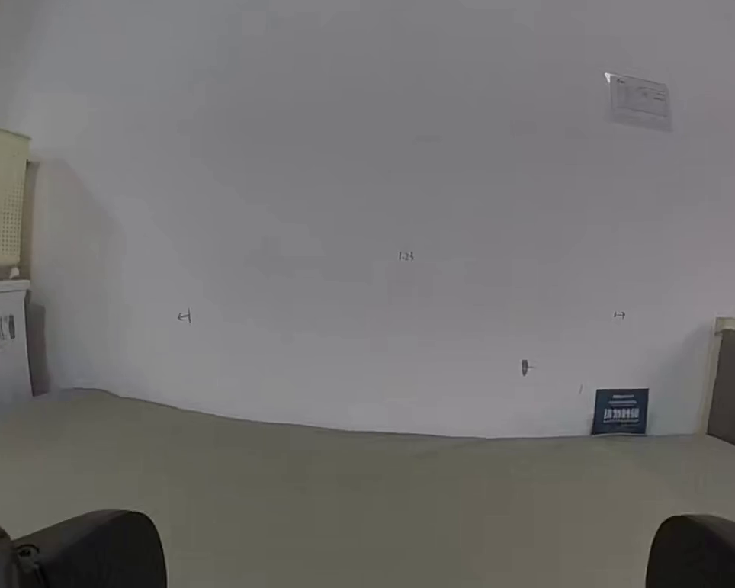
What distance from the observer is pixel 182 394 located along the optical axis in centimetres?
122.0

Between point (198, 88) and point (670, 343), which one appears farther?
point (198, 88)

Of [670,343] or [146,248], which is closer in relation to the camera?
[670,343]

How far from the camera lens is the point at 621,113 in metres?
1.04

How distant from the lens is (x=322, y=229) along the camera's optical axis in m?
1.15

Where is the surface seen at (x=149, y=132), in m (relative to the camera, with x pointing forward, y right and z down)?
(1.199, -0.688, -0.501)

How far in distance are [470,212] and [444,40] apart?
1.675ft

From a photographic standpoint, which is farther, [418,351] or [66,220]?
[66,220]

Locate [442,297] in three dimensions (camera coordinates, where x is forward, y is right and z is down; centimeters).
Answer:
(112.1, 19.6, 0.8)

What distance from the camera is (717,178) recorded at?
1006mm

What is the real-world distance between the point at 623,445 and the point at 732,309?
1.914 feet

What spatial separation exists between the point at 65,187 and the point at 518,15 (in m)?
1.56

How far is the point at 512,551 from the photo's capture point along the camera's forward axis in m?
0.55

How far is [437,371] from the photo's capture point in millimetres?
1129

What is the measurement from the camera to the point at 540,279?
1091mm

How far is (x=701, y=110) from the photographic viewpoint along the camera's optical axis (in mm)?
1000

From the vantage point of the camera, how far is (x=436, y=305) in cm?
112.4

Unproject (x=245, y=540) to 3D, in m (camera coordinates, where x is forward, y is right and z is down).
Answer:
(0.583, -0.196, 0.374)

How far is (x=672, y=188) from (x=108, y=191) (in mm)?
1731

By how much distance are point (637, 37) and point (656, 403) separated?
1133 mm

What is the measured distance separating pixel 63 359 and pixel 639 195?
75.25 inches
